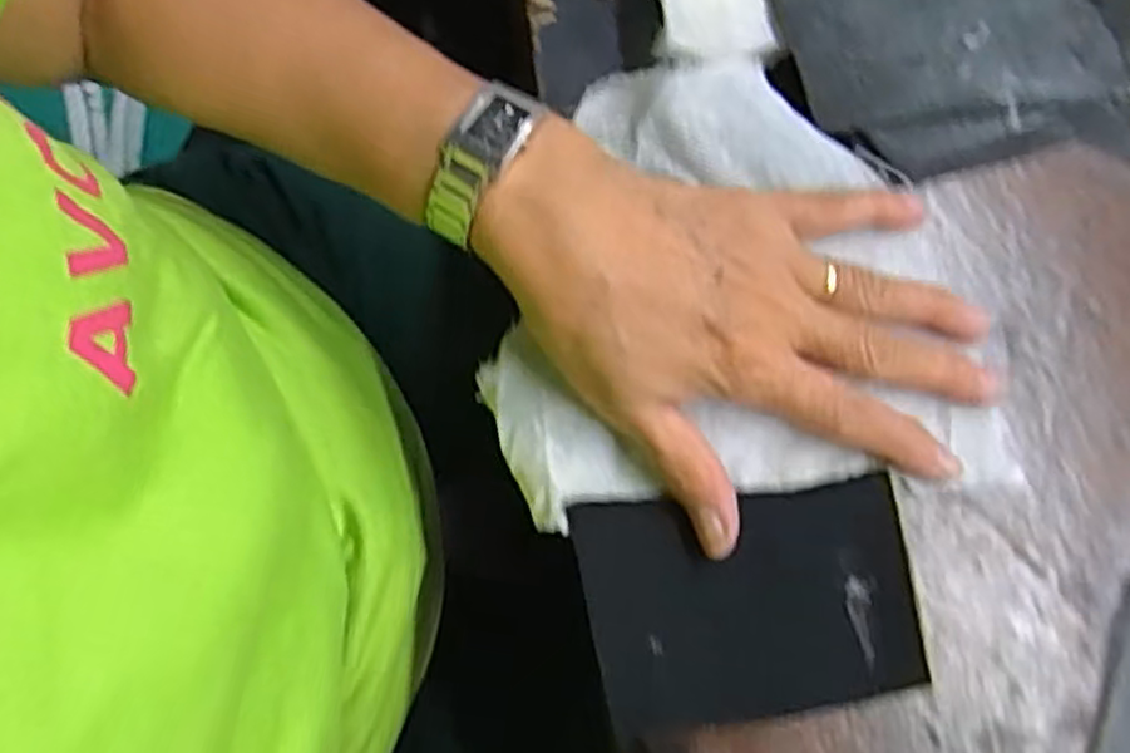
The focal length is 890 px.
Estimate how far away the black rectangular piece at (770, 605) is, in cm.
29.7
